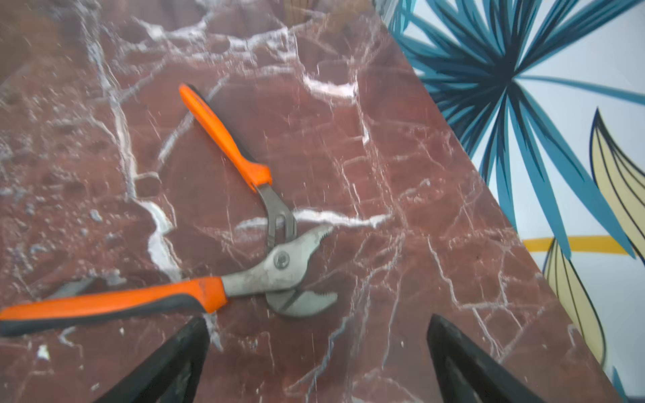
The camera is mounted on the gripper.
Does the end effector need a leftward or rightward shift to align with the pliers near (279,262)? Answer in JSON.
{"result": "left"}
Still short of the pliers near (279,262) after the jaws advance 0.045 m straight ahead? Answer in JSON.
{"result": true}
